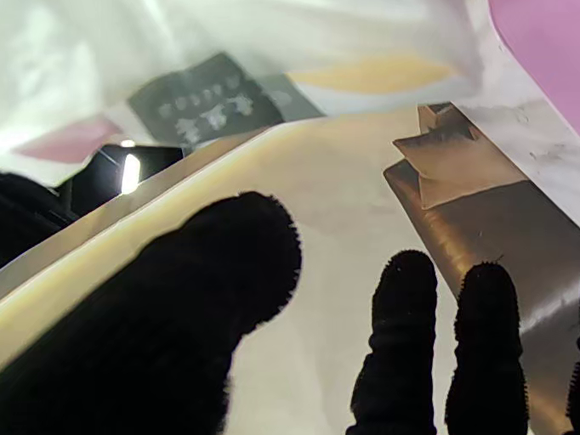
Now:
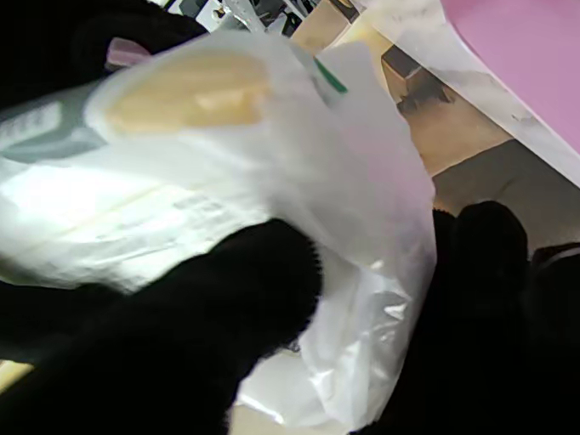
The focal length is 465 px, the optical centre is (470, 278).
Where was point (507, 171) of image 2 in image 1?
[517, 208]
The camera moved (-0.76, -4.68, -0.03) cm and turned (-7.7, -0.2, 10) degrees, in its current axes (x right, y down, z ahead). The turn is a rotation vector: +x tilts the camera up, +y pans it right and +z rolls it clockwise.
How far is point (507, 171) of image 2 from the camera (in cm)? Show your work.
In image 1: (517, 208)
Lens distortion: small
Corrected for the turn = (517, 208) rotated by (7.7, 0.2, -10) degrees = (501, 135)
Parallax in y = 135 - 171 = -36 px
Pixels from centre = 135 - 278 = -143 px
Depth = (focal length * move down - pixels from centre * move ahead) / parallax = (465 * (-4.68) - (-143) * (-0.03)) / (-36) = (-2176.2 - 4.29) / (-36) = -2180.49 / (-36) = 60.6 cm
